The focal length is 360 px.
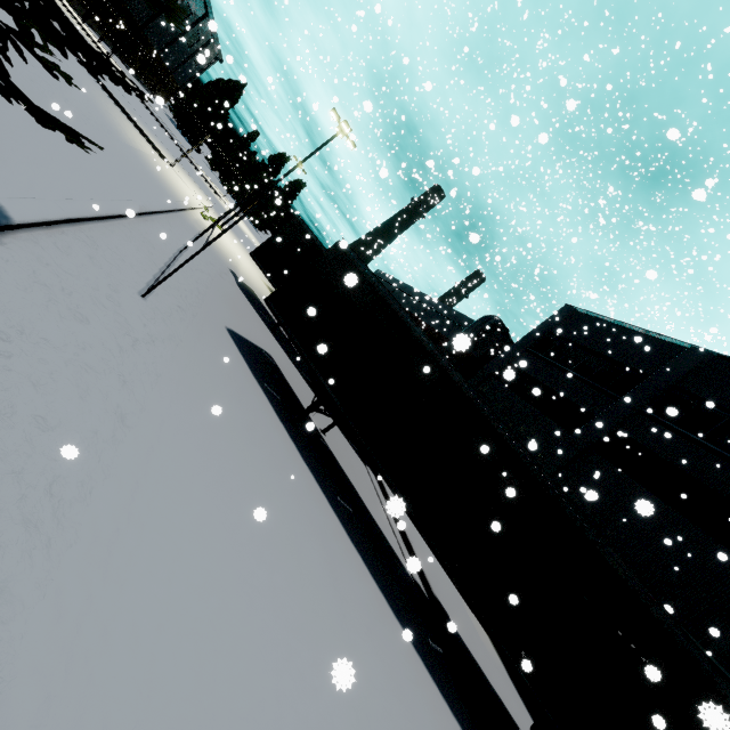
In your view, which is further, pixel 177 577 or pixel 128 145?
pixel 128 145

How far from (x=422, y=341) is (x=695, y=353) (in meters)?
16.2

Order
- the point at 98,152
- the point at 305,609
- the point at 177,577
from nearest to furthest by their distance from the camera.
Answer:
the point at 177,577 → the point at 305,609 → the point at 98,152

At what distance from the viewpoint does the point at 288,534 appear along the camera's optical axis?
584 cm

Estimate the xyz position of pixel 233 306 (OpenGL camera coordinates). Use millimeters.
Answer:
(-4672, 2083, -12945)

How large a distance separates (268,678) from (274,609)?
2.55 ft

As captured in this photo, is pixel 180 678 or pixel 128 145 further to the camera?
pixel 128 145

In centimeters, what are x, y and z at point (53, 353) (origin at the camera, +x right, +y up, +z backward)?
(-333, 13, -389)

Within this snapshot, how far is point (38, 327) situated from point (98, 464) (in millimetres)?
1713

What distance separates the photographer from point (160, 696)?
2729mm

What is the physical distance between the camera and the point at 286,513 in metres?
6.25

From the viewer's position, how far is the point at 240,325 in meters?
12.0

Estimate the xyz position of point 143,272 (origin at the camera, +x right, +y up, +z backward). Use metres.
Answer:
(-4.60, 1.93, -7.57)

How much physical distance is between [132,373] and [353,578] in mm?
5200

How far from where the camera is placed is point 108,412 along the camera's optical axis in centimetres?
405

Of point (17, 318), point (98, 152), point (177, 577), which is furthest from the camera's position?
point (98, 152)

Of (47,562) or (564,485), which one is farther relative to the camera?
(564,485)

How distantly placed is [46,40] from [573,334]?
24610 millimetres

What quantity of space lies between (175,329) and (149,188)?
28.0 feet

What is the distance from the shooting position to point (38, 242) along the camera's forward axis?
5.02m

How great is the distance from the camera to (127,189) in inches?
394

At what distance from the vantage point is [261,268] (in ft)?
53.0

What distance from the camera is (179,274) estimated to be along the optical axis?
9602mm
